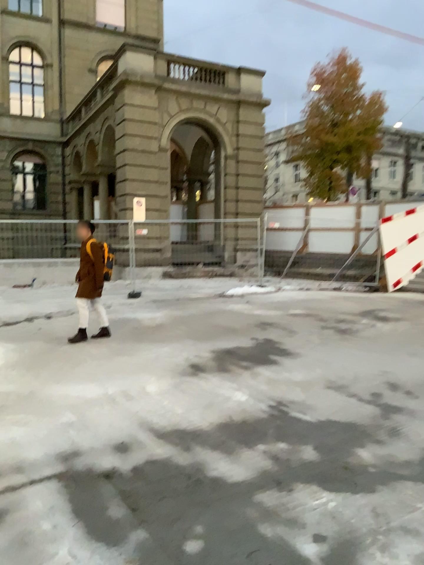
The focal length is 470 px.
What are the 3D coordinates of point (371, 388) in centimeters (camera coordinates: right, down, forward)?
(152, 106, 445)

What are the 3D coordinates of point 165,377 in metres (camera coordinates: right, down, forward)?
(-0.48, 1.07, 4.97)

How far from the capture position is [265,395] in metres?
4.40

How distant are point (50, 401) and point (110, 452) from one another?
4.18ft

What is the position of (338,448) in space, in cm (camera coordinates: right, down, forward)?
(88, 120, 327)

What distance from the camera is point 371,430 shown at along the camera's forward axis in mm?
3547

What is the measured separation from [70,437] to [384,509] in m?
2.21

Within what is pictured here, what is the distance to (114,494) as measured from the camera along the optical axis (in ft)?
8.88

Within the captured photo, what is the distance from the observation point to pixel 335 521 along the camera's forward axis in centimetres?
243

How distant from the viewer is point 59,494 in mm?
2725

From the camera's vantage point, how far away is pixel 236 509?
2531 millimetres

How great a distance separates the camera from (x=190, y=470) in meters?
2.97

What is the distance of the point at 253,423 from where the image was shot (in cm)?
373

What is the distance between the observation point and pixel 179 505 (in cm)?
258
